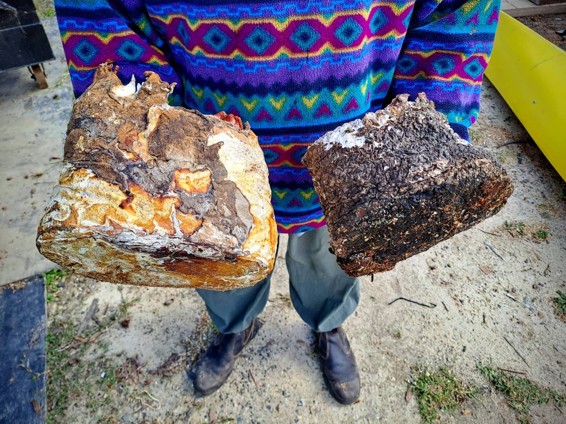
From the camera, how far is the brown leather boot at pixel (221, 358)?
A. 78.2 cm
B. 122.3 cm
B.
